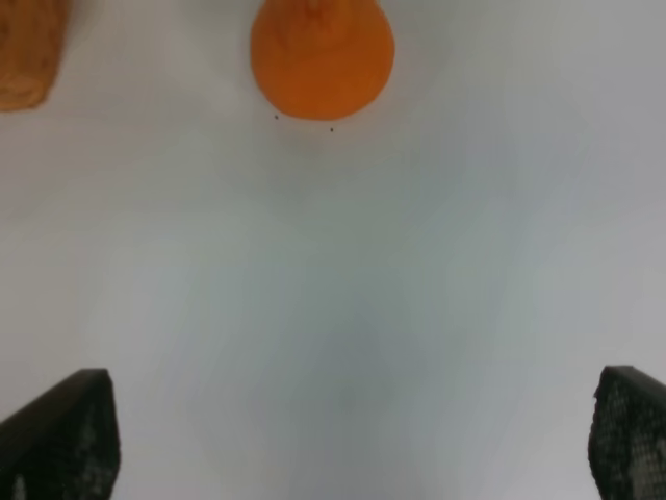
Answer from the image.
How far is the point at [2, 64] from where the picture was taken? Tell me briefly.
Depth: 12.9 in.
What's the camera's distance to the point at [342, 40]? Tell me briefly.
Approximately 13.6 in.
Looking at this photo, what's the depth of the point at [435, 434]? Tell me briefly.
Close to 14.4 in.
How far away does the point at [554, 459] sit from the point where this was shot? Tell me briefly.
Maybe 14.2 in.
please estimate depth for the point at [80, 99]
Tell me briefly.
It's about 15.9 in away.
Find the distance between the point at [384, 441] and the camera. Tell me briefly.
It's roughly 14.4 in from the lens.
